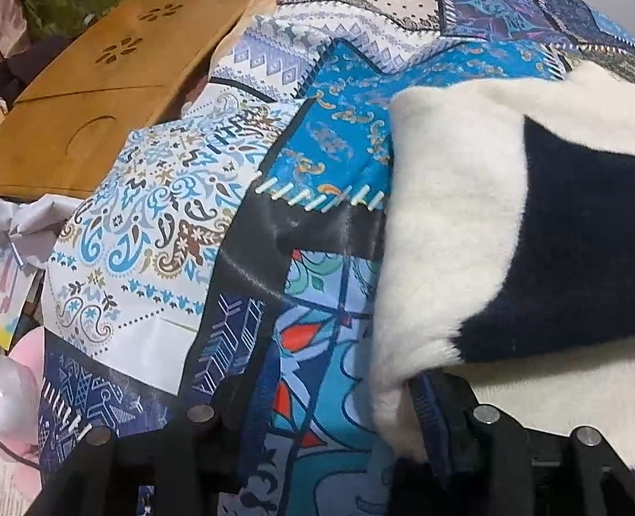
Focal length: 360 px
Compared with point column 481, row 210, point column 539, row 13 is farther from the lens by 26.2 cm.
Point column 79, row 338 appears at a camera distance of 15.9 cm.
From the viewpoint of this photo, point column 285, row 216 is 19.4 cm away.
The distance from the camera to point column 380, row 84 is 33.3 cm.
Of point column 545, row 491 and point column 283, row 113, the one with the larger depth is point column 283, row 113.
A string stretched from point column 539, row 13 to point column 380, row 84 would measure 38.2 cm.
